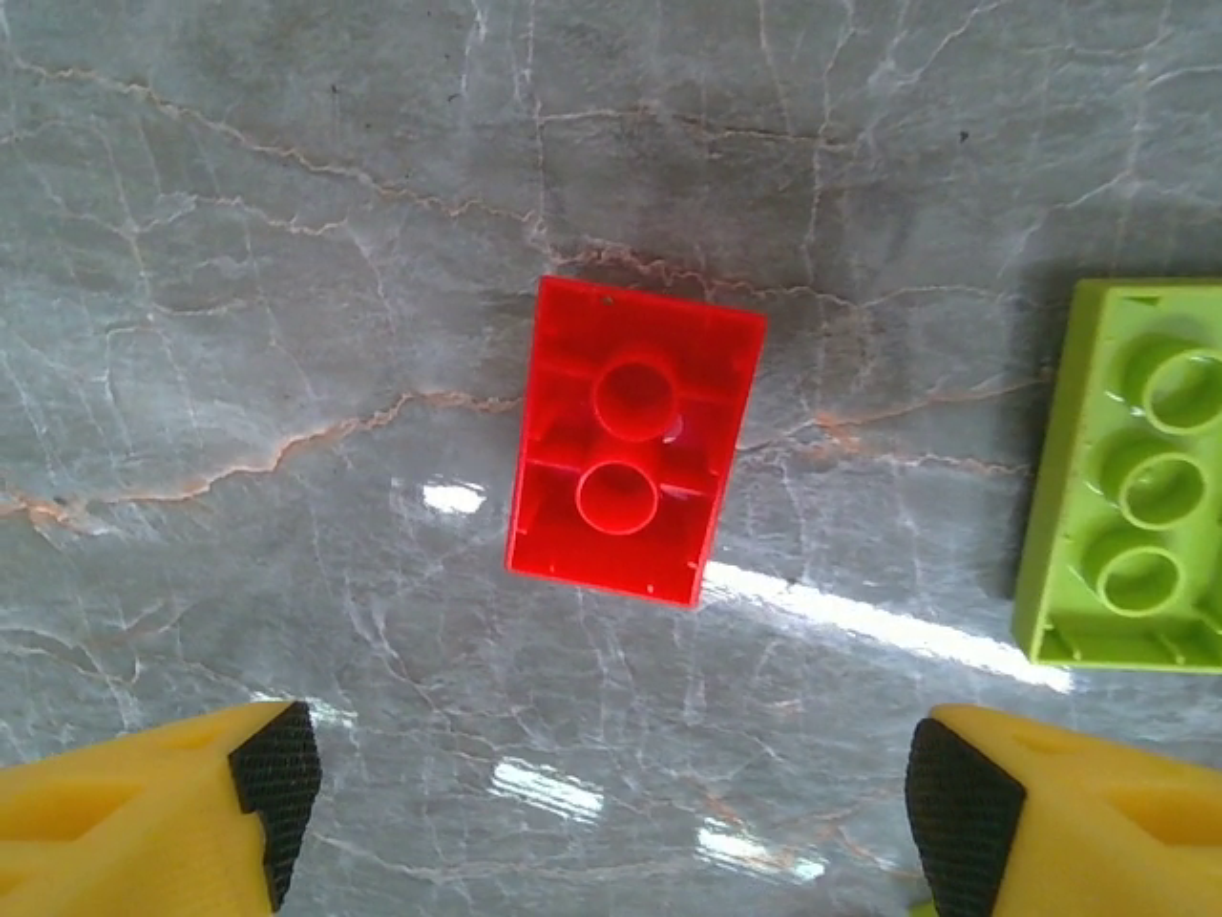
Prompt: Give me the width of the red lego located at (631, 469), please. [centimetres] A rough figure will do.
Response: 3

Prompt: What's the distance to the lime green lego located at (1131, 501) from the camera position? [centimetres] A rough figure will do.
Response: 12

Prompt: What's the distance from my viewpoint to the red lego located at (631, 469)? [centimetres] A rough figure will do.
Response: 12

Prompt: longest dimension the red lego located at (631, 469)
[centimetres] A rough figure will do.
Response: 5

